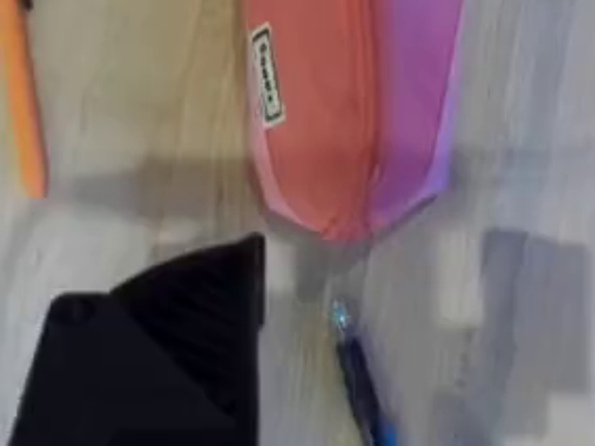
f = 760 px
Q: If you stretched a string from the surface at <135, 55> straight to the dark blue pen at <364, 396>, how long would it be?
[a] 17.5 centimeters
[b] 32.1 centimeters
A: a
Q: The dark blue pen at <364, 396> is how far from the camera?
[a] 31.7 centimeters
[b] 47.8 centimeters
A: a
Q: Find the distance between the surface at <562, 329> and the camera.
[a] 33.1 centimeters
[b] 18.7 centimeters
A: a
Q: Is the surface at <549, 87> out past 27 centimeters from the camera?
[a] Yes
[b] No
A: a
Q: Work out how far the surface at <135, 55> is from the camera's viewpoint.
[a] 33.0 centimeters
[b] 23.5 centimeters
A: a
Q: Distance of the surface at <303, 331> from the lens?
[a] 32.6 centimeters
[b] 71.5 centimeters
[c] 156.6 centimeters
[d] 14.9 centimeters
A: a
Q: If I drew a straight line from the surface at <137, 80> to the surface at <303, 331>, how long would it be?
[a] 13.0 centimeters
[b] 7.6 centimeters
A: a
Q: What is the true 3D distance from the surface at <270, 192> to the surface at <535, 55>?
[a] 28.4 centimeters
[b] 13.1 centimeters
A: b
